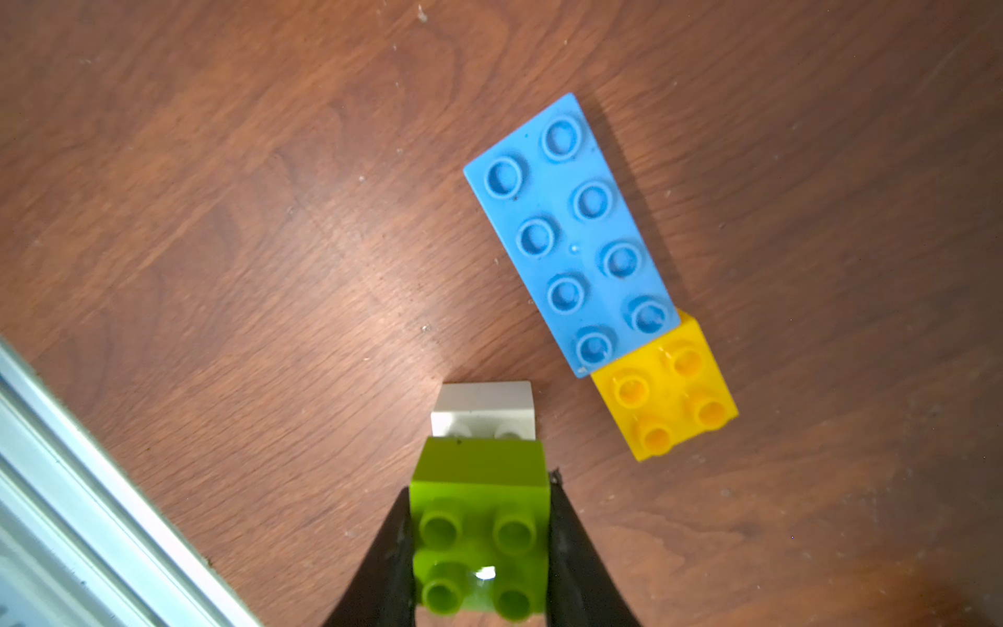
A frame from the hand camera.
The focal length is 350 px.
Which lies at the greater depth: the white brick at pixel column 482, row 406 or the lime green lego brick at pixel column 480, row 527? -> white brick
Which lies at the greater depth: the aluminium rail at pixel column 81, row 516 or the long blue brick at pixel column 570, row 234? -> aluminium rail
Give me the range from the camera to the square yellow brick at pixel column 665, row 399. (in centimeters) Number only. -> 9.9
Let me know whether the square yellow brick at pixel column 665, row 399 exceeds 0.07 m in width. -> no
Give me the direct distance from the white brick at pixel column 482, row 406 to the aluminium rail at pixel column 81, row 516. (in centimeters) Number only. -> 18.5
